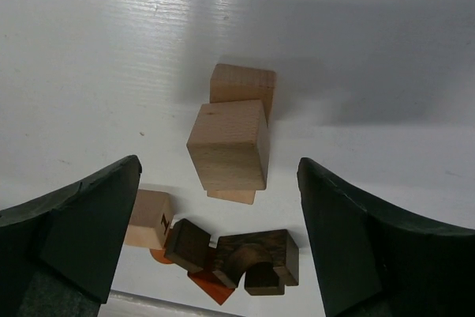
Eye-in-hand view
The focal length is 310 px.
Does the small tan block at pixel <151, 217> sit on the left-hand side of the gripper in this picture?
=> Yes.
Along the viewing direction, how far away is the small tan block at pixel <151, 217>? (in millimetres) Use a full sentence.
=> The small tan block at pixel <151, 217> lies at roughly 213 mm from the camera.
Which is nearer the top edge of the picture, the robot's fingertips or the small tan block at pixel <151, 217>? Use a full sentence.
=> The robot's fingertips are nearer the top of the picture than the small tan block at pixel <151, 217>.
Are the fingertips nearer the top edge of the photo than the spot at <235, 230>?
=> Yes.
